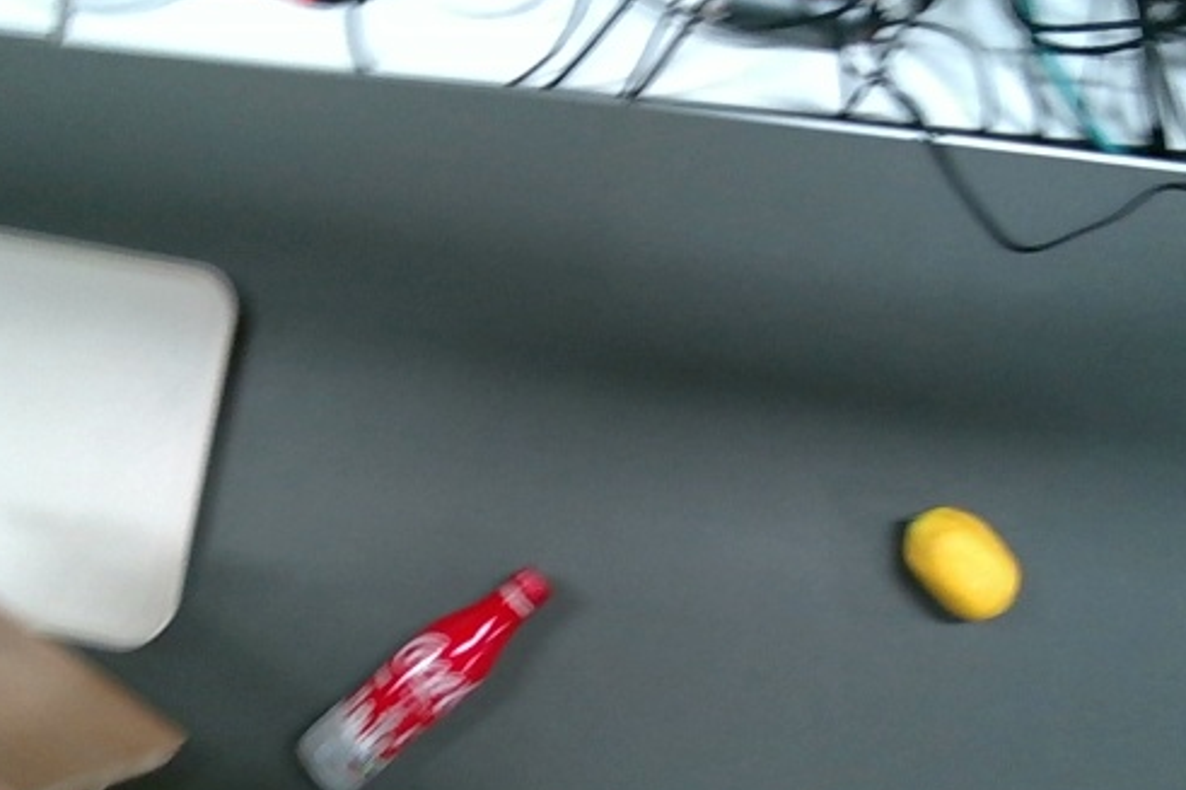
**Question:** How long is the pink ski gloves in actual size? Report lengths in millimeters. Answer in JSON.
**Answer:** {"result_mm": null}

**Question:** Find the red bottle. Give the pixel, then the depth in millimeters. Answer in JSON.
**Answer:** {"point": [421, 687], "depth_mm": 603}

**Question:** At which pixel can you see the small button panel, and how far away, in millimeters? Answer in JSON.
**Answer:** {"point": null, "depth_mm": null}

